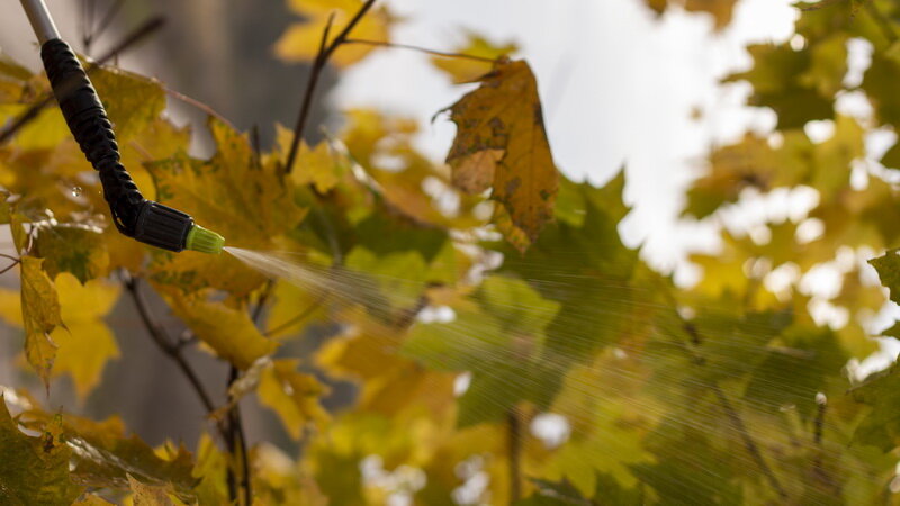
What is the longest measurement of the leaf stem at pixel (420, 50) (metres)?
~0.092 metres

distance camera the spray nozzle at pixel (109, 157)
Measure in metres.
~0.504 metres

Roughly how far is the spray nozzle at pixel (109, 157) from the leaf stem at pixel (420, 50) in the actual scene (metres)?
~0.222 metres

